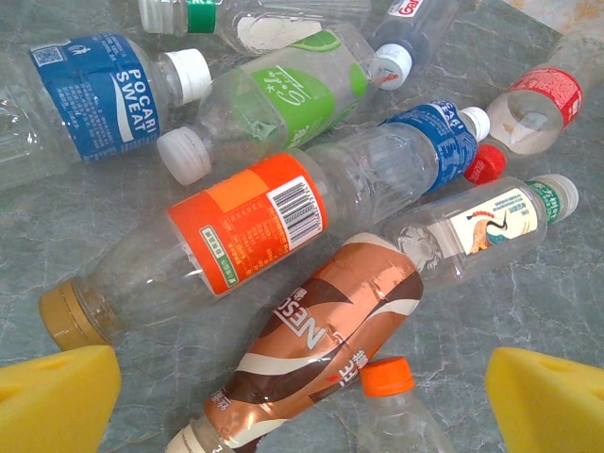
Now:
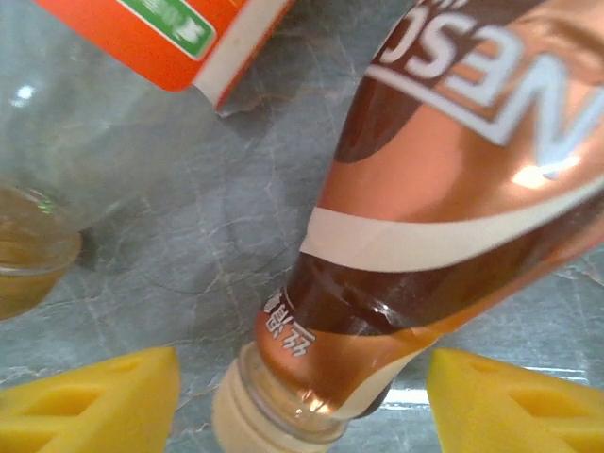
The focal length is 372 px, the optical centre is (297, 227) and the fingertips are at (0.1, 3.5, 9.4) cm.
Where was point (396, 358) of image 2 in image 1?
[260, 419]
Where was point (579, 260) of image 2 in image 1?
[336, 407]
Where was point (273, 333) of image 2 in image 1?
[214, 401]
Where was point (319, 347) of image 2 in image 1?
[232, 407]
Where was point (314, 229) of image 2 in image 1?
[243, 359]
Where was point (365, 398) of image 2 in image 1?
[241, 437]
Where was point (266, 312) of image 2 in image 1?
[212, 395]
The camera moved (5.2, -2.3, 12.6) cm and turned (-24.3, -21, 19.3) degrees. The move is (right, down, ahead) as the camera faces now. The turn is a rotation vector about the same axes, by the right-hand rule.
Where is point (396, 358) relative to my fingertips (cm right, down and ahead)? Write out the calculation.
Same point in image 1: (260, 419)
Lens distortion: small
Without the rotation = (260, 419) rotated by (24.3, 21, -19.3) degrees = (432, 231)
Parallax in y = 231 - 358 = -127 px
Pixels from centre = 231 - 227 = 4 px
Depth = (focal length × move down - pixels from centre × move ahead) / parallax = (372 × (-2.3) - 4 × 12.6) / (-127) = (-855.6 - 50.4) / (-127) = -906 / (-127) = 7.1 cm
Right of the camera = (x - centre x) × depth / focal length = (396 - 297) × 7.1 / 372 = 1.9 cm
Down from the camera = (y - centre y) × depth / focal length = (358 - 227) × 7.1 / 372 = 2.5 cm
Offset = (right, down, depth) - fingertips = (1.9, 2.5, 7.1) - (0.1, 3.5, 9.4) = (1.8, -1.0, -2.3) cm
If I closed now, would that point be between the fingertips? maybe
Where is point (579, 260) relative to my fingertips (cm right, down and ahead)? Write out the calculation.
Same point in image 1: (336, 407)
Lens distortion: small
Without the rotation = (336, 407) rotated by (24.3, 21, -19.3) degrees = (509, 203)
Parallax in x = 509 - 579 = -70 px
Pixels from centre = 509 - 297 = 212 px
Depth = (focal length × move right - pixels from centre × move ahead) / parallax = (372 × 5.2 - 212 × 12.6) / (-70) = (1934.4 - 2671.2) / (-70) = -736.8 / (-70) = 10.5 cm
Right of the camera = (x - centre x) × depth / focal length = (579 - 297) × 10.5 / 372 = 8.0 cm
Down from the camera = (y - centre y) × depth / focal length = (260 - 227) × 10.5 / 372 = 0.9 cm
Offset = (right, down, depth) - fingertips = (8.0, 0.9, 10.5) - (0.1, 3.5, 9.4) = (7.9, -2.6, 1.1) cm
If I closed now, would that point be between the fingertips? no
